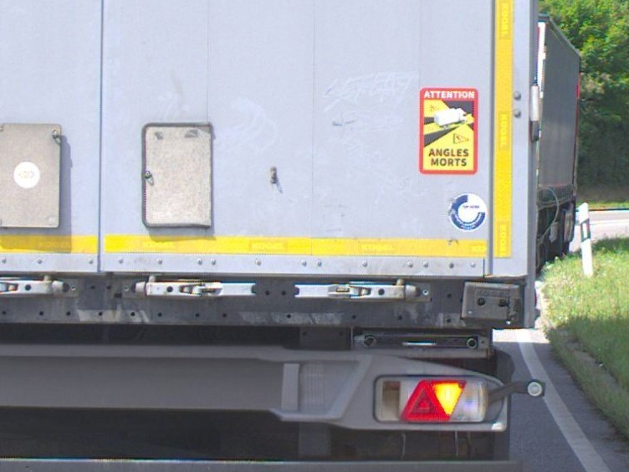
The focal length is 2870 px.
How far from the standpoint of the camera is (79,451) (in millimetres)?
9000

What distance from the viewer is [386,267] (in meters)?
8.31

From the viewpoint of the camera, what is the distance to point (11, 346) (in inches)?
415

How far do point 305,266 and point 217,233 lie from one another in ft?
1.31

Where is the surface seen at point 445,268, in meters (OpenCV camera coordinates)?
(0.38, 0.09, 8.31)

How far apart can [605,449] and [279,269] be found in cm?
742

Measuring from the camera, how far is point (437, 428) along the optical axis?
8.45 metres

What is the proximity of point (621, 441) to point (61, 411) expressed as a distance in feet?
25.9

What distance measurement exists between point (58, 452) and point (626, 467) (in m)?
5.87

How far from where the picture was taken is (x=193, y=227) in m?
8.58

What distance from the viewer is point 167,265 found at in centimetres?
833

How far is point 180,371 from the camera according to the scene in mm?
12636

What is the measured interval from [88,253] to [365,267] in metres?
0.81

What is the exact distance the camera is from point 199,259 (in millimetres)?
8317

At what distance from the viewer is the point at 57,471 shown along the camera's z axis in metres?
9.38

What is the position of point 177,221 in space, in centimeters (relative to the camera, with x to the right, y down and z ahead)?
(-41, -4, 860)

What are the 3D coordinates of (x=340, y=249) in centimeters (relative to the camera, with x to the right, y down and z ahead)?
(8, 4, 832)
